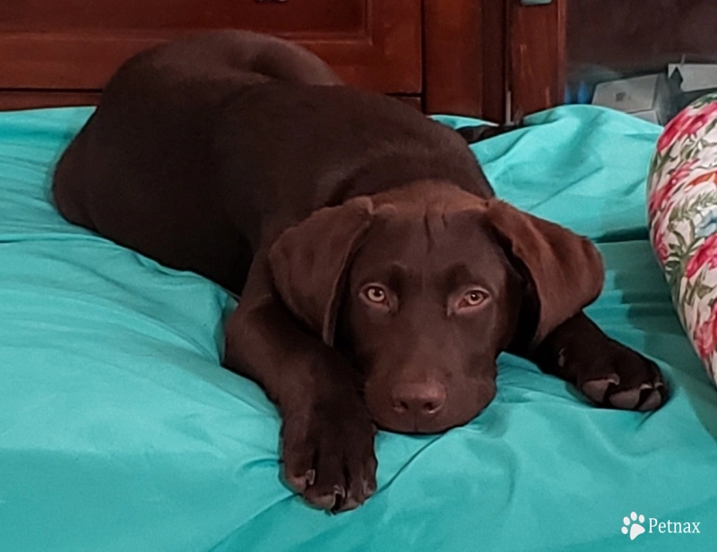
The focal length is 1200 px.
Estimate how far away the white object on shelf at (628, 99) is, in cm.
315.6
